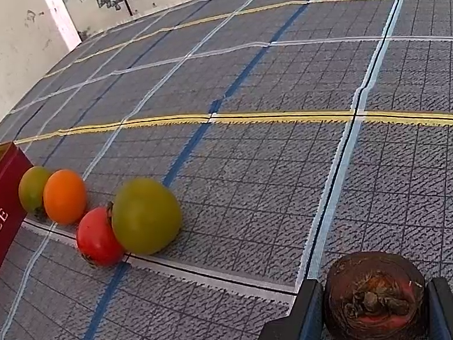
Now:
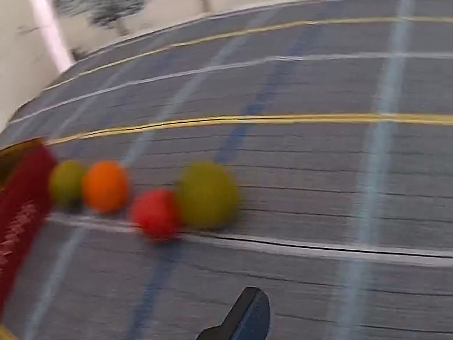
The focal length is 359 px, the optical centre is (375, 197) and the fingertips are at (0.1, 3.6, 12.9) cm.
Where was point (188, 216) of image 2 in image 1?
[124, 239]
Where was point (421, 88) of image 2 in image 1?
[408, 79]
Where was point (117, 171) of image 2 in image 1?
[74, 179]
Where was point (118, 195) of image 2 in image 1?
[74, 206]
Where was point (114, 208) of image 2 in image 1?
[71, 219]
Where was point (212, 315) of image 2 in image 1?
out of view
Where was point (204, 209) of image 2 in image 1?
[138, 232]
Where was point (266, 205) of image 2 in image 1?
[210, 227]
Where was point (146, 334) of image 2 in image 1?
out of view
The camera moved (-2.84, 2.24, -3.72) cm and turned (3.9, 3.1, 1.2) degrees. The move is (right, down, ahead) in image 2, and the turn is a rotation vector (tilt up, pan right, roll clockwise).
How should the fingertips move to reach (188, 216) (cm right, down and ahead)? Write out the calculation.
Match in image 1: (124, 239)
Lens distortion: too large to triangulate
Estimated depth ~ 16.7 cm
Right of the camera ~ -9.7 cm
Down from the camera ~ 1.0 cm
Offset = (right, down, depth) - fingertips = (-9.7, 1.0, 16.7) - (0.1, 3.6, 12.9) = (-9.8, -2.6, 3.8) cm
Would the fingertips close on that exact spot? no
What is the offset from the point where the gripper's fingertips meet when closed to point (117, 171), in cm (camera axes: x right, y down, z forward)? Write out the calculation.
Match in image 1: (74, 179)
Lens distortion: too large to triangulate
Estimated depth ~ 19.3 cm
Right of the camera ~ -17.2 cm
Down from the camera ~ -1.7 cm
Offset = (right, down, depth) - fingertips = (-17.2, -1.7, 19.3) - (0.1, 3.6, 12.9) = (-17.3, -5.3, 6.4) cm
Would the fingertips close on that exact spot? no
